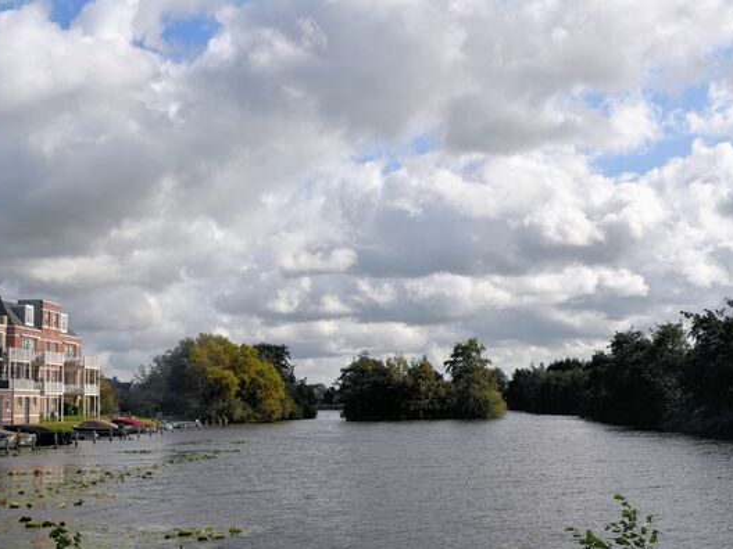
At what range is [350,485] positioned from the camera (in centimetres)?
5106

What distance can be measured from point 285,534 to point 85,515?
870 centimetres

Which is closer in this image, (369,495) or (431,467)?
(369,495)

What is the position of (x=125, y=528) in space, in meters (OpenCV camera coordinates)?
(-8.39, 8.87, 34.25)

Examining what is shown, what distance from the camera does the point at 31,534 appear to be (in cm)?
3236

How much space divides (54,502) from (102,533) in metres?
9.09

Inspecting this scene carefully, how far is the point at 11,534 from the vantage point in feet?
106

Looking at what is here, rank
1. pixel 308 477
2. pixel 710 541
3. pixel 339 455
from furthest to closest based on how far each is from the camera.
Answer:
pixel 339 455 → pixel 308 477 → pixel 710 541

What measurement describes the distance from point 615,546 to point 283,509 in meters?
16.0

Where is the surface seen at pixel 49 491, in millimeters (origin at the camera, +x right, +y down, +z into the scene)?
(-14645, 10028, 45376)

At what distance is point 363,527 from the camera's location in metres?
36.0

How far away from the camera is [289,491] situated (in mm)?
48454

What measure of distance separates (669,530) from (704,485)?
15.6 meters

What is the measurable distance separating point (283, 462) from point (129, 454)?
49.8 ft

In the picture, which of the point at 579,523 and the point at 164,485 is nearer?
the point at 579,523

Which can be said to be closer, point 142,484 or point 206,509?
point 206,509

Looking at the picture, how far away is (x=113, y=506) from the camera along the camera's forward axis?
4061 cm

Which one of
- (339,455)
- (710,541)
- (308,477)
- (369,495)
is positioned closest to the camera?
(710,541)

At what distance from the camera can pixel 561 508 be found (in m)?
41.5

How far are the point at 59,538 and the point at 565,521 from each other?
21342 mm

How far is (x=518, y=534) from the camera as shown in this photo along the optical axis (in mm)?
34367

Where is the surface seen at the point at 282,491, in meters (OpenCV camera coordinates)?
(-4.13, 10.69, 48.42)

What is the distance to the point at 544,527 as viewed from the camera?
35935 mm
